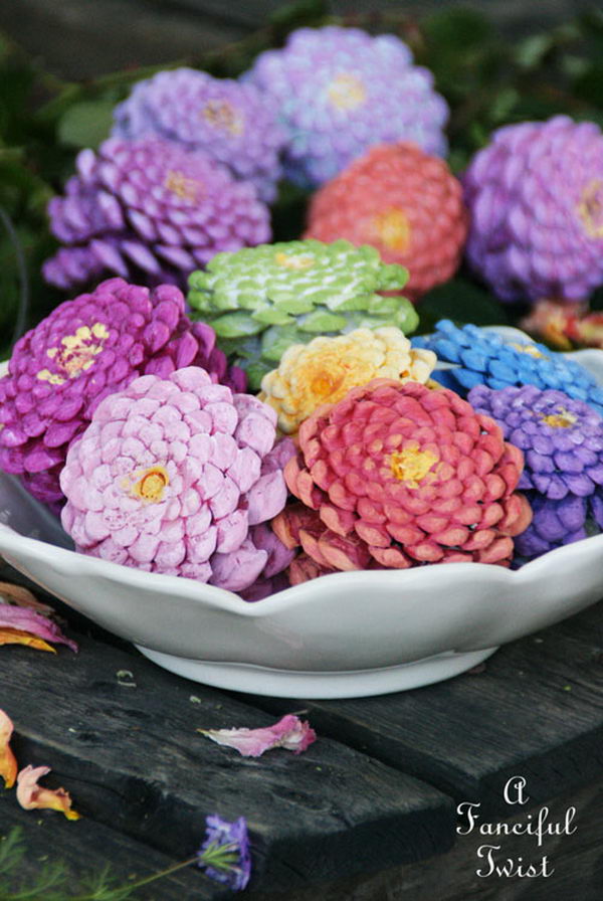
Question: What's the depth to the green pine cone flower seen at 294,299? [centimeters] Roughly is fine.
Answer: Around 62 cm.

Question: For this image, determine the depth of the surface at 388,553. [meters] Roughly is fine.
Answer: 0.55 m from the camera.

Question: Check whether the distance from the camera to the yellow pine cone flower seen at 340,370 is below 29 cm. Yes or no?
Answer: No.

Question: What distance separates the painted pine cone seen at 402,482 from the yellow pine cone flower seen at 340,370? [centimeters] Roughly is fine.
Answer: Somewhere around 6 cm.

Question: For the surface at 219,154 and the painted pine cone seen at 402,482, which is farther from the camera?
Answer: My answer is the surface at 219,154.

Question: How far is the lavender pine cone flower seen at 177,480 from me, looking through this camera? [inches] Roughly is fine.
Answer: Its depth is about 22 in.

